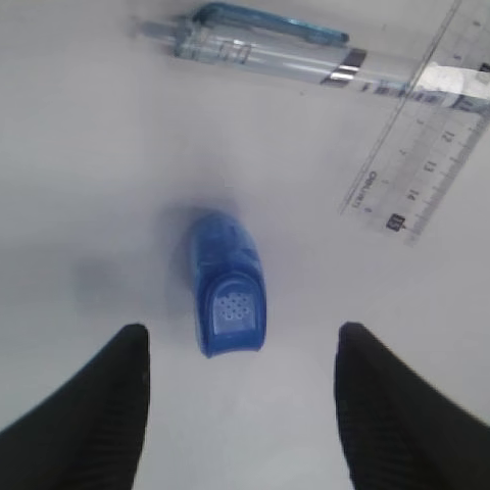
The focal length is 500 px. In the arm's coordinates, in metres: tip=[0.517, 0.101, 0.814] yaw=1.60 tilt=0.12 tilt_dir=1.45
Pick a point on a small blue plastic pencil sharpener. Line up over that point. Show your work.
Small blue plastic pencil sharpener: at (226, 296)
Going straight down, the gripper lands at: (236, 325)
Gap right in the picture ≈ -0.003 m
Gap up in the picture ≈ 0.009 m
Picture right, in the arm's axes = (cos(yaw), sin(yaw)) = (cos(1.60), sin(1.60)) = (-0.029, 1.000)
Picture up, in the arm's axes = (-sin(yaw), cos(yaw)) = (-1.000, -0.029)
Move = gap right · picture right + gap up · picture up = -0.003 · (-0.029, 1.000) + 0.009 · (-1.000, -0.029) = (-0.009, -0.003) m
New position = tip + move = (0.517, 0.101) + (-0.009, -0.003) = (0.508, 0.098) m
Length of the move = √((-0.009)² + (-0.003)²) = 0.009 m
Lined up before the move (within 0.02 m)? 0.009 < 0.02, so yes
